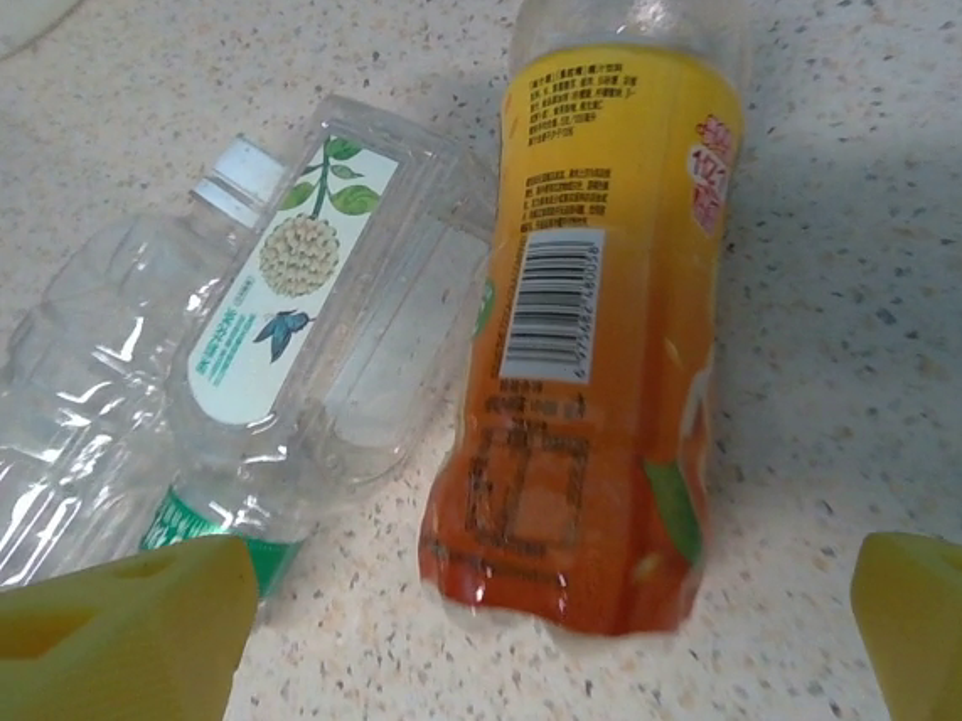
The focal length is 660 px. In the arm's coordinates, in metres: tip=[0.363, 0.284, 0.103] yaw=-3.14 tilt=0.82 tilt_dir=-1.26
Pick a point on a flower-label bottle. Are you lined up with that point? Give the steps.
Flower-label bottle: at (320, 300)
Spot straight below the gripper: (600, 560)
Gap right in the picture ≈ -0.068 m
Gap up in the picture ≈ 0.059 m
Picture right, in the arm's axes = (cos(yaw), sin(yaw)) = (cos(-3.14), sin(-3.14)) = (-1.000, -0.002)
Picture up, in the arm's axes = (-sin(yaw), cos(yaw)) = (0.002, -1.000)
Move = gap right × picture right + gap up × picture up = -0.068 × (-1.000, -0.002) + 0.059 × (0.002, -1.000) = (0.068, -0.059) m
Goal = tip + move = (0.363, 0.284) + (0.068, -0.059) = (0.431, 0.225) m
Length of the move = √(0.068² + (-0.059)²) = 0.090 m
Lined up (within 0.02 m)? 0.090 ≥ 0.02, so no
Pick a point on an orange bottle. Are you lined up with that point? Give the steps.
Orange bottle: at (598, 334)
Spot straight below the gripper: (600, 560)
Gap right in the picture ≈ 0.001 m
Gap up in the picture ≈ 0.043 m
Picture right, in the arm's axes = (cos(yaw), sin(yaw)) = (cos(-3.14), sin(-3.14)) = (-1.000, -0.002)
Picture up, in the arm's axes = (-sin(yaw), cos(yaw)) = (0.002, -1.000)
Move = gap right × picture right + gap up × picture up = 0.001 × (-1.000, -0.002) + 0.043 × (0.002, -1.000) = (-0.001, -0.043) m
Goal = tip + move = (0.363, 0.284) + (-0.001, -0.043) = (0.362, 0.241) m
Length of the move = √((-0.001)² + (-0.043)²) = 0.043 m
Lined up (within 0.02 m)? 0.043 ≥ 0.02, so no
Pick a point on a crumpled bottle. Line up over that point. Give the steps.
Crumpled bottle: at (85, 401)
Spot straight below the gripper: (600, 560)
Gap right in the picture ≈ -0.149 m
Gap up in the picture ≈ 0.040 m
Picture right, in the arm's axes = (cos(yaw), sin(yaw)) = (cos(-3.14), sin(-3.14)) = (-1.000, -0.002)
Picture up, in the arm's axes = (-sin(yaw), cos(yaw)) = (0.002, -1.000)
Move = gap right × picture right + gap up × picture up = -0.149 × (-1.000, -0.002) + 0.040 × (0.002, -1.000) = (0.149, -0.040) m
Goal = tip + move = (0.363, 0.284) + (0.149, -0.040) = (0.512, 0.244) m
Length of the move = √(0.149² + (-0.040)²) = 0.154 m
Lined up to begin with (within 0.02 m)? 0.154 ≥ 0.02, so no
